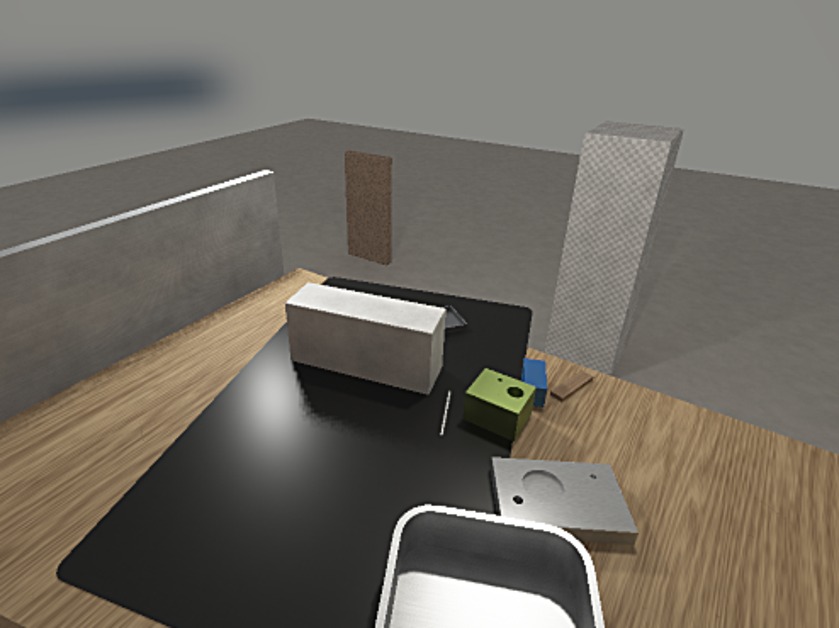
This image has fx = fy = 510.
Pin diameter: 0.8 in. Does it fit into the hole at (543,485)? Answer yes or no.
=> Yes
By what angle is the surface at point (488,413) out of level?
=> About 89°
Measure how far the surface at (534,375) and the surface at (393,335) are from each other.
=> About 6.9 in
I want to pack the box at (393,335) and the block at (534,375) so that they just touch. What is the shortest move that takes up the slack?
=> About 4.0 in
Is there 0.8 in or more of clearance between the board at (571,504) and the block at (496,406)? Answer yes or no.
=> Yes
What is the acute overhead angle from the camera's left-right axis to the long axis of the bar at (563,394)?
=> About 42°
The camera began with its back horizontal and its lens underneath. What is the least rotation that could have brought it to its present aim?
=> About 59°
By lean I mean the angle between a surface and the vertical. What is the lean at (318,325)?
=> About 0°
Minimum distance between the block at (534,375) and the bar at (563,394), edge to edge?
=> About 0.3 in
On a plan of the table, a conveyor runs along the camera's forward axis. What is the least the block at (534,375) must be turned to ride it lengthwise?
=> About 9°
